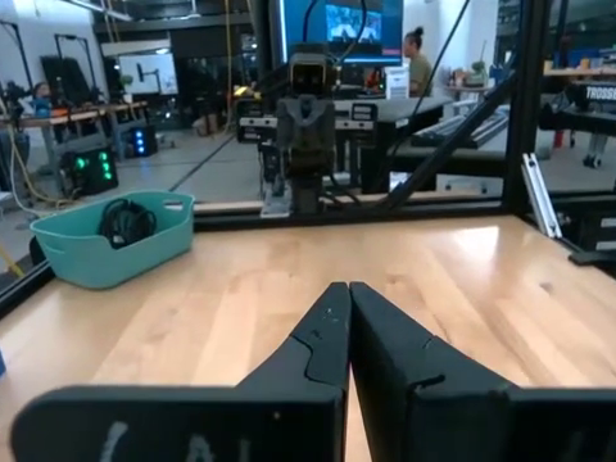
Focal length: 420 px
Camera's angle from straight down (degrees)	69
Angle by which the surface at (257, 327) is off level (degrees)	0
